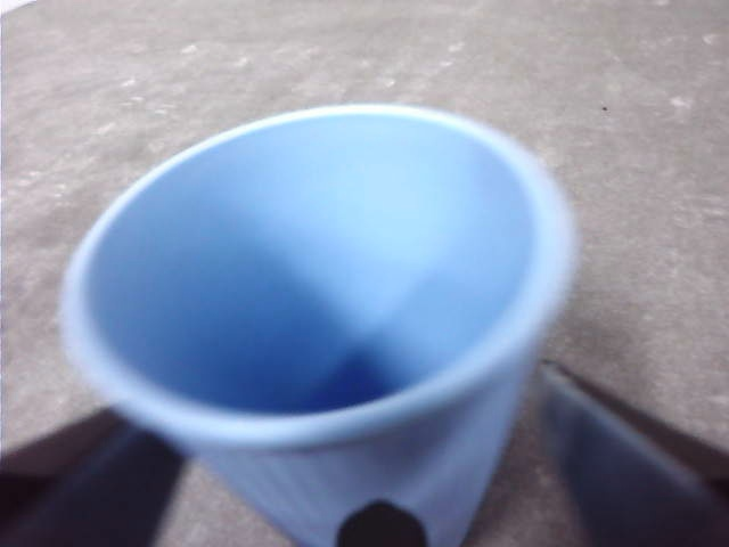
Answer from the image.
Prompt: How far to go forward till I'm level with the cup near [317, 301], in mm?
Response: 6 mm

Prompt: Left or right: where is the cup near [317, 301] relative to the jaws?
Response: Left

